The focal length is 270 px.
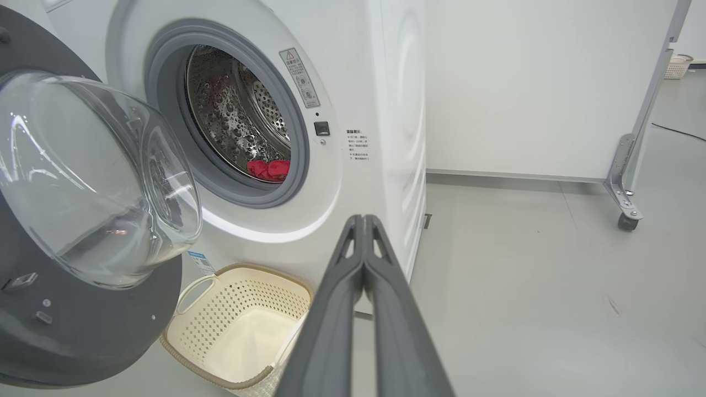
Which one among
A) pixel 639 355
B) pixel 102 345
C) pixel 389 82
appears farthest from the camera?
pixel 639 355

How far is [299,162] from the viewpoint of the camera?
1.484 ft

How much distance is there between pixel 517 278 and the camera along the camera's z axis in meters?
0.671

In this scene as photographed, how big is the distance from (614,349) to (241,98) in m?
0.962

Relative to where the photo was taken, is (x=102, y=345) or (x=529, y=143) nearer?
(x=102, y=345)

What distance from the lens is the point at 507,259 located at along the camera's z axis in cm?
72.5

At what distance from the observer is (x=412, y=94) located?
1.706ft

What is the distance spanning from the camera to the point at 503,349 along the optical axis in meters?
0.538

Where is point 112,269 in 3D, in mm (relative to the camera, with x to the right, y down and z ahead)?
(-274, 60, 296)

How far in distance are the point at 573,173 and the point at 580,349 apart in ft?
1.918

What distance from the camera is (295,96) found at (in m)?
0.381

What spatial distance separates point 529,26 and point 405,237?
24.83 inches

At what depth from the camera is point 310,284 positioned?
0.610 metres

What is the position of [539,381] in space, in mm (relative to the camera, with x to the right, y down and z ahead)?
(348, 306, 481)

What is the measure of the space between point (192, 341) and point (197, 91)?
1.747 feet

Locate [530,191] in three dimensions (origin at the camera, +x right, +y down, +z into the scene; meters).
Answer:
(0.642, -0.093, 0.956)

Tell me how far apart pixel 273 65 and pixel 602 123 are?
902 millimetres

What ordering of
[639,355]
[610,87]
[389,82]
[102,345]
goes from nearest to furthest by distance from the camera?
[102,345], [389,82], [639,355], [610,87]

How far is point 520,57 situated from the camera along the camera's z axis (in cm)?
70.3

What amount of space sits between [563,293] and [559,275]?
0.056 meters

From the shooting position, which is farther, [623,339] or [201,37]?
[623,339]

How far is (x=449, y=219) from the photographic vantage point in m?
0.898
